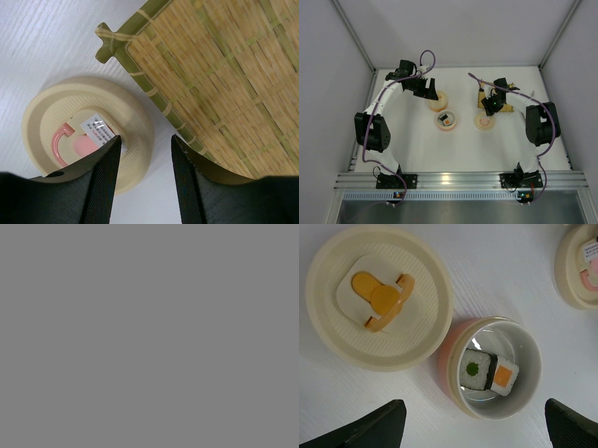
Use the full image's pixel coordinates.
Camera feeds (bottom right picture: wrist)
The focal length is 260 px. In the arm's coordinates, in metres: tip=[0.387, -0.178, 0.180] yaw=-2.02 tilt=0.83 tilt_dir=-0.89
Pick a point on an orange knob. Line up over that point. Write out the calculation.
Orange knob: at (380, 293)
Spot straight below the gripper: (413, 371)
Gap right in the picture ≈ -0.039 m
Gap up in the picture ≈ 0.071 m
Picture right, in the arm's axes = (cos(yaw), sin(yaw)) = (cos(-2.02), sin(-2.02)) = (-0.434, -0.901)
Picture up, in the arm's axes = (-sin(yaw), cos(yaw)) = (0.901, -0.434)
Move = gap right × picture right + gap up × picture up = -0.039 × (-0.434, -0.901) + 0.071 × (0.901, -0.434) = (0.081, 0.004) m
Goal = tip + move = (0.387, -0.178) + (0.081, 0.004) = (0.468, -0.174) m
Distance to move = √(0.081² + 0.004²) = 0.081 m
Lined up to begin with (within 0.02 m)? 0.081 ≥ 0.02, so no
